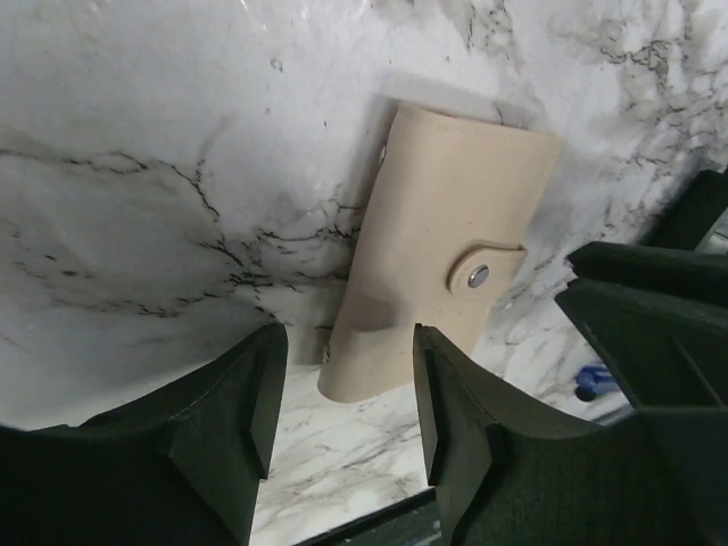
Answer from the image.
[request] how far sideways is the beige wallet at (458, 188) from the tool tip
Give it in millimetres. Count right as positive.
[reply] 35
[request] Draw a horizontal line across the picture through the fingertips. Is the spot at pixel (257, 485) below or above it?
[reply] below
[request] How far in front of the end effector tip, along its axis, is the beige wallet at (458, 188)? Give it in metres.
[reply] 0.030
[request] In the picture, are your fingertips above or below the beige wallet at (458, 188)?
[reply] below
